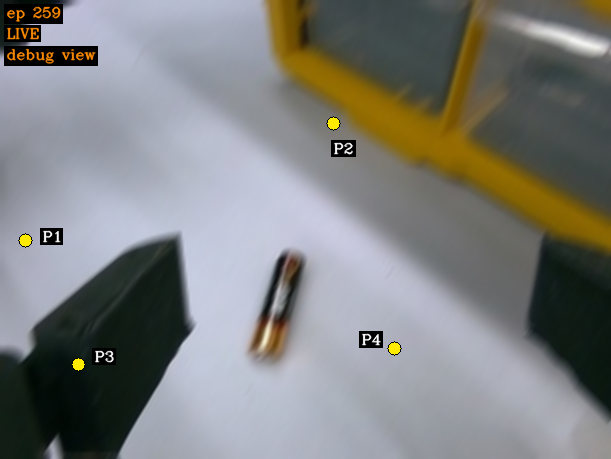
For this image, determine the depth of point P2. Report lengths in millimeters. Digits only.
271
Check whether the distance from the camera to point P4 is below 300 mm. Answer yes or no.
Yes
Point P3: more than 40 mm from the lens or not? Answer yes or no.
Yes
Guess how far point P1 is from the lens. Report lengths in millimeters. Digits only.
233
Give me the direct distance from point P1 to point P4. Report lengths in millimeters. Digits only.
205
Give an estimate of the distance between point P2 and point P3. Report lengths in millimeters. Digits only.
233
